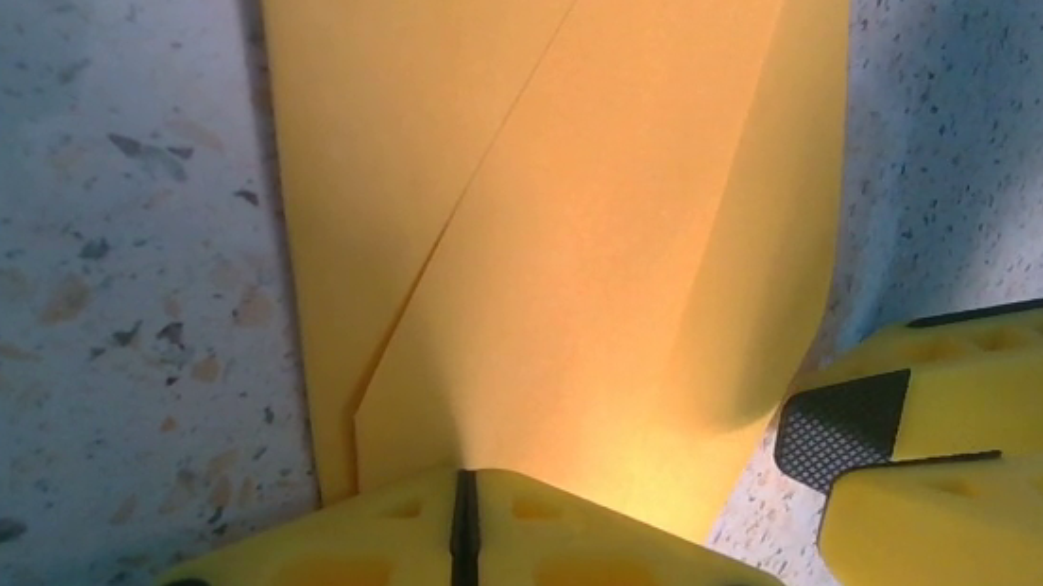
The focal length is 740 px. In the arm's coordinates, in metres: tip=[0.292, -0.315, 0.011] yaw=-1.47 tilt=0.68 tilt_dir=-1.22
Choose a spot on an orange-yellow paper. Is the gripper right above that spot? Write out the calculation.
Orange-yellow paper: pixel (558, 21)
Where the gripper would land: (457, 496)
Offset right in the image ≈ 0.014 m
Offset up in the image ≈ 0.058 m
Image right, in the arm's axes = (cos(yaw), sin(yaw)) = (cos(-1.47), sin(-1.47)) = (0.101, -0.995)
Image up, in the arm's axes = (-sin(yaw), cos(yaw)) = (0.995, 0.101)
Move = offset right × image right + offset up × image up = 0.014 × (0.101, -0.995) + 0.058 × (0.995, 0.101) = (0.059, -0.008) m
New position = tip + move = (0.292, -0.315) + (0.059, -0.008) = (0.351, -0.323) m
Distance to move = √(0.059² + (-0.008)²) = 0.060 m
Lined up (within 0.02 m)? 0.060 ≥ 0.02, so no
